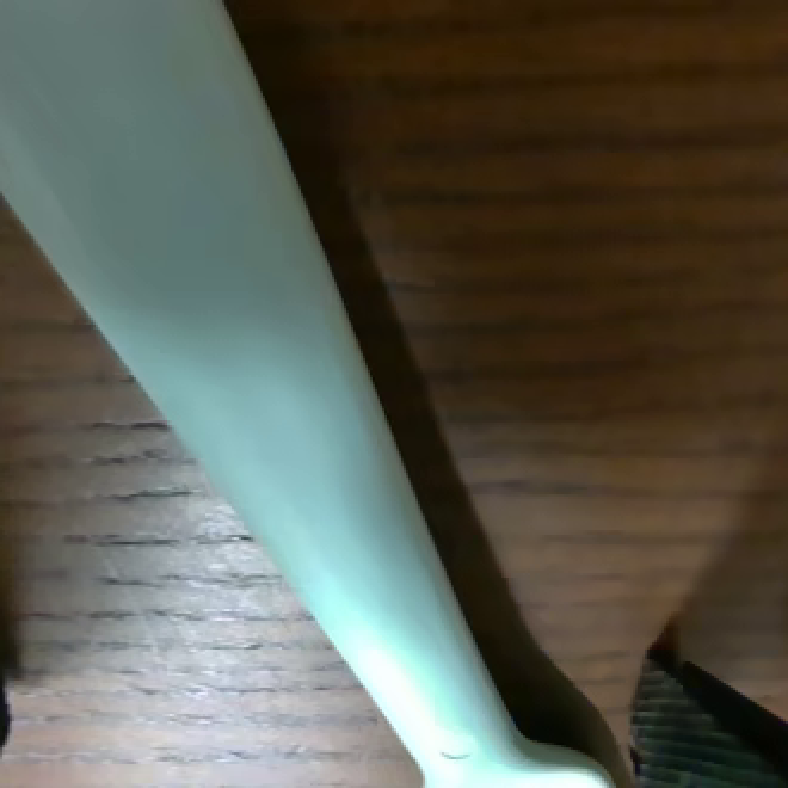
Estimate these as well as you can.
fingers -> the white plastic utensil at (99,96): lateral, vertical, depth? 1.5 cm left, then 7.0 cm up, then 1.3 cm back
